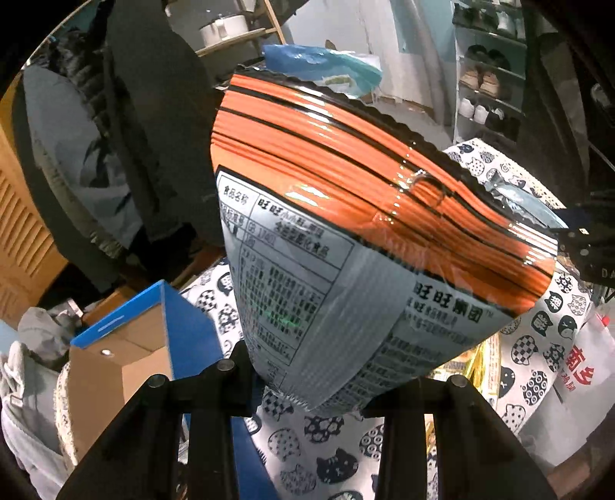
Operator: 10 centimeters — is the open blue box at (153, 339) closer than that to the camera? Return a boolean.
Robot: false
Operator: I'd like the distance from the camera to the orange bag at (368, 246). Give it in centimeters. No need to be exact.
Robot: 5 centimeters
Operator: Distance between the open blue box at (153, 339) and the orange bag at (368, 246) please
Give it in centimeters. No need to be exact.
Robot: 33 centimeters
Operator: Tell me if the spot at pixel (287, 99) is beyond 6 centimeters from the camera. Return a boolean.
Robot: false
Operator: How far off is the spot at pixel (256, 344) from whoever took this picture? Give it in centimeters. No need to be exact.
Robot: 7 centimeters
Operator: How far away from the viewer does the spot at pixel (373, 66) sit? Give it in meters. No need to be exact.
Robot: 0.29 meters
